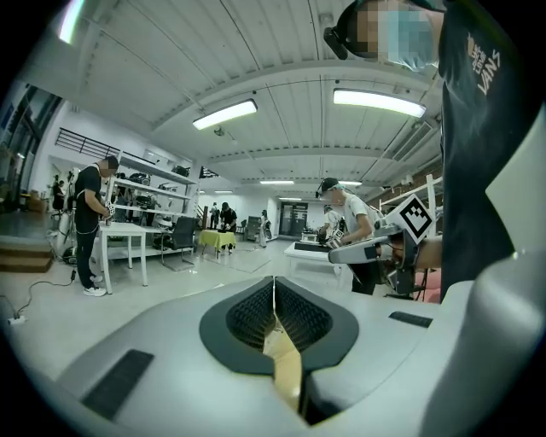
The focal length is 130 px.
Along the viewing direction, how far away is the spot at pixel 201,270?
About 2.25 m
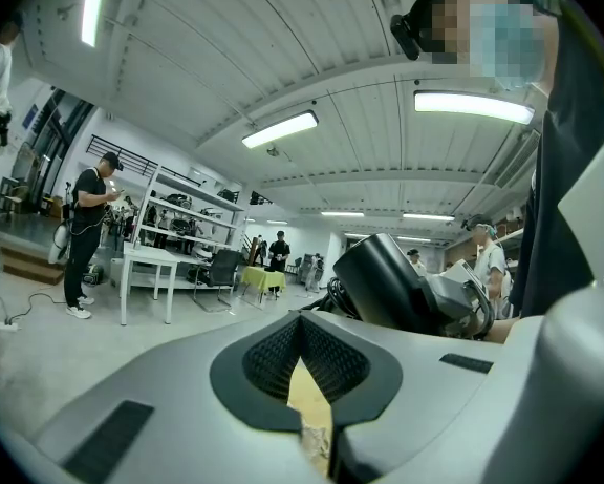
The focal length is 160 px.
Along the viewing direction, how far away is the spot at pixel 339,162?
About 2.79 m
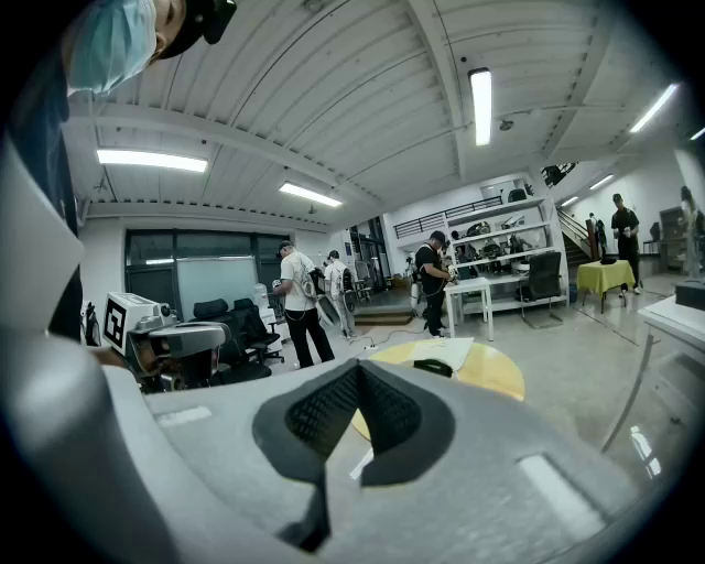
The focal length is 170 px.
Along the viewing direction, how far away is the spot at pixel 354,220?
About 4.61 m
